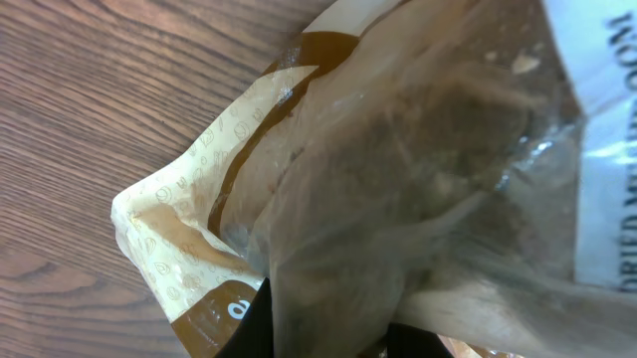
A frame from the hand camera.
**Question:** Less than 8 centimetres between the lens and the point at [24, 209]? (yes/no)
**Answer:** no

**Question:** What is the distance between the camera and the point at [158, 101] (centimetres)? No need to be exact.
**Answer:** 16 centimetres

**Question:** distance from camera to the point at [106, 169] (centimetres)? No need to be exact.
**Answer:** 17 centimetres

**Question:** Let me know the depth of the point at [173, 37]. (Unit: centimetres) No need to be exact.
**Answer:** 15 centimetres

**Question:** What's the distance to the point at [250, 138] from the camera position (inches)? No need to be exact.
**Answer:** 6 inches

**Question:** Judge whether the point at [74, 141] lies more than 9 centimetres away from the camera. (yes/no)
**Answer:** yes

